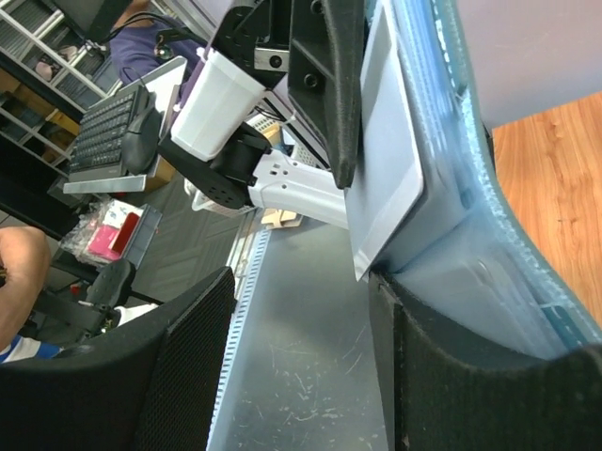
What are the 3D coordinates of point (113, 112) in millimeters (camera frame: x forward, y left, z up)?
(678, 310, 188)

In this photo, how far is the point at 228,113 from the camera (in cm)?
37.8

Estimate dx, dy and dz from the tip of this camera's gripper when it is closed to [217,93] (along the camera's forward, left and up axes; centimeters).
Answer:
(21.0, 7.3, 13.5)

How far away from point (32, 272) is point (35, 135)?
4.095 m

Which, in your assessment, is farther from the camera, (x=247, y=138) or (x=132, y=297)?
(x=132, y=297)

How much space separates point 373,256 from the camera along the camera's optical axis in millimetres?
123

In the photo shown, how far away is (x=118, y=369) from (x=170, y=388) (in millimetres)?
24

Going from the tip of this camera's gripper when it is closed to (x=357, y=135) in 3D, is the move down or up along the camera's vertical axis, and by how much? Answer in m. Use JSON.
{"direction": "up", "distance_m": 0.047}

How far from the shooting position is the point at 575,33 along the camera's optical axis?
0.546 meters

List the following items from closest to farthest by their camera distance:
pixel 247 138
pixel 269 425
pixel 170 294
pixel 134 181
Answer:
1. pixel 247 138
2. pixel 134 181
3. pixel 269 425
4. pixel 170 294

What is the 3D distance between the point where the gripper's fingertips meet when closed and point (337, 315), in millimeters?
516

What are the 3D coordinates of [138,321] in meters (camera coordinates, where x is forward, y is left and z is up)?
(0.094, 0.037, -0.022)

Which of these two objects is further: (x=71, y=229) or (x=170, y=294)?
(x=71, y=229)

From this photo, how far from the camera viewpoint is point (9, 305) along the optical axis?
79.3 cm

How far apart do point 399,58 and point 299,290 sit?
672 millimetres

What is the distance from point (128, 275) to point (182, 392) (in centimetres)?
201.7

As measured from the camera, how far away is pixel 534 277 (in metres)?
0.075

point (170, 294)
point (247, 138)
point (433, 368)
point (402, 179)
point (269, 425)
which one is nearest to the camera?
point (433, 368)

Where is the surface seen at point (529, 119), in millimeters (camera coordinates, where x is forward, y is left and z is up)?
(621, -361, 168)

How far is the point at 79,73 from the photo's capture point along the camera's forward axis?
3865mm

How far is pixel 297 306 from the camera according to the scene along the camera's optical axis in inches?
28.27

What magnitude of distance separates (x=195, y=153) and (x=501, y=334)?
418 millimetres

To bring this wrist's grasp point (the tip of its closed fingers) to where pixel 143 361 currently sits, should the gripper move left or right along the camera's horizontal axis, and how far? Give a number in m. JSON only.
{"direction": "left", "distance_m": 0.028}

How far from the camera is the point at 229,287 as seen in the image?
0.443 feet

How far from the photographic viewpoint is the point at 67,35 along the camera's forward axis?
3.846 metres
